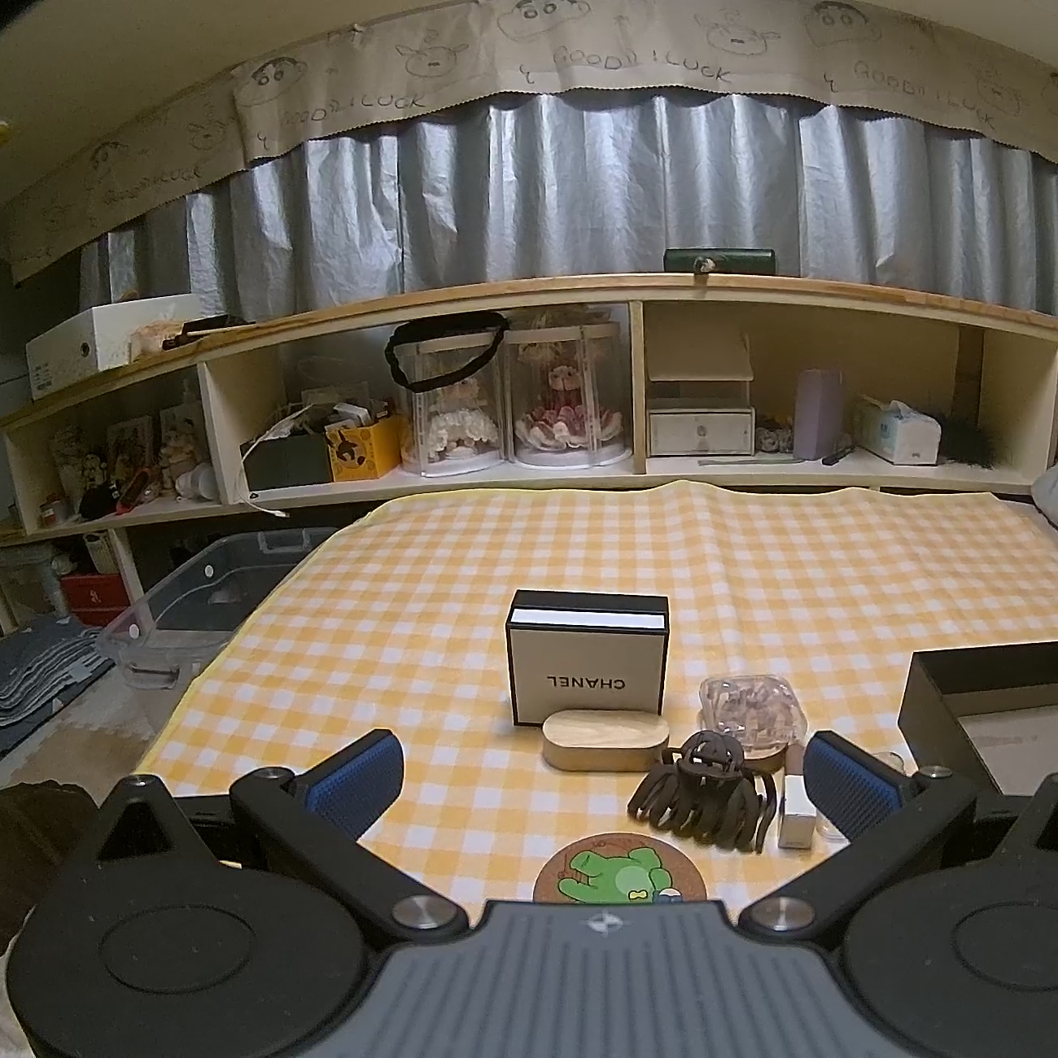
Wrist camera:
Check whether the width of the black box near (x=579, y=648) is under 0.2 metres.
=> Yes
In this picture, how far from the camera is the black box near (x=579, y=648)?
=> I'd say 43.2 centimetres.
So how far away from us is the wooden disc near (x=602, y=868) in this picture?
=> 33.8 centimetres.
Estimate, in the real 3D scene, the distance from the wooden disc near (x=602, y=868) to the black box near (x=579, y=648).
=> The distance is about 15.8 centimetres.
